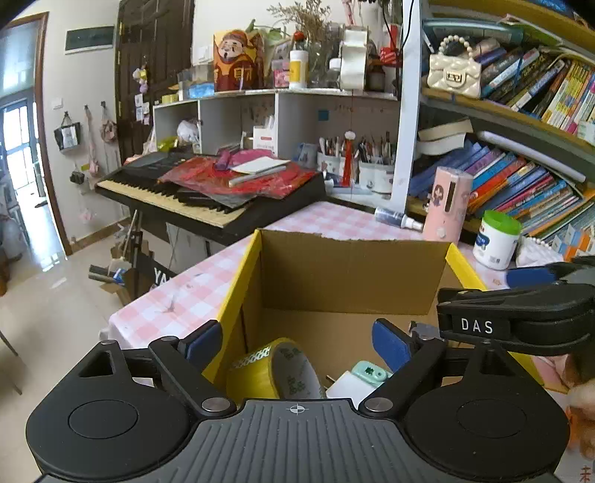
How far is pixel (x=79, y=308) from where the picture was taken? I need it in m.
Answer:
Depth: 1.33 m.
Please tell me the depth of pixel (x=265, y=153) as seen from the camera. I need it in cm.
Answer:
Around 85 cm.
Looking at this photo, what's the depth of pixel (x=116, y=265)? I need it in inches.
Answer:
About 50 in.
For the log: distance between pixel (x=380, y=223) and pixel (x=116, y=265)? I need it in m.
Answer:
approx 1.35 m
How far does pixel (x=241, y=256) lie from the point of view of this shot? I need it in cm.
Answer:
I'd estimate 49 cm.
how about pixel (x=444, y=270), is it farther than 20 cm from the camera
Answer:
yep
